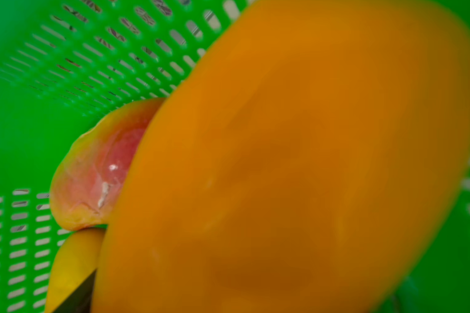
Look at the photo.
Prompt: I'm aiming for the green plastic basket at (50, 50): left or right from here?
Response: Left

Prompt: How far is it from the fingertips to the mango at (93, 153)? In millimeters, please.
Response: 93 millimeters

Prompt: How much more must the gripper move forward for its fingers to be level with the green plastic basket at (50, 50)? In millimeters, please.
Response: 60 millimeters

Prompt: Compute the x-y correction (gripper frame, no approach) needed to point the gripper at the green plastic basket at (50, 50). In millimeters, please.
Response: Left by 91 millimeters; up by 82 millimeters

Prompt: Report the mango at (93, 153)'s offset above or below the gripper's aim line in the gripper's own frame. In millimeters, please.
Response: Up by 29 millimeters

